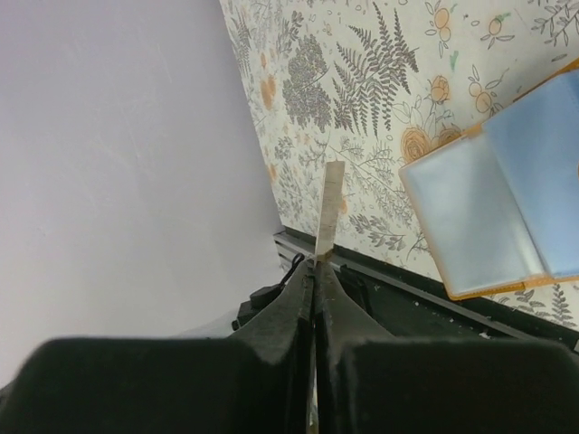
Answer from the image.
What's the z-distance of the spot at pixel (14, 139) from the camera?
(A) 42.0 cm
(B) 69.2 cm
B
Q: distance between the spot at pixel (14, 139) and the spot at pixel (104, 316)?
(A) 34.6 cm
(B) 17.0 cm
A
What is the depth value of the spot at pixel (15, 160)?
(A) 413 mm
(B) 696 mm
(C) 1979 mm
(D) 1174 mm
B
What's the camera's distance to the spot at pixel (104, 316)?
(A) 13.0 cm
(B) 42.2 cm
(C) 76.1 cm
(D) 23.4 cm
C
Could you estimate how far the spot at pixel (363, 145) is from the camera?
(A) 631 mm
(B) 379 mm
B
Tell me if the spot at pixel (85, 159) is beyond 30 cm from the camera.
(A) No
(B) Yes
B
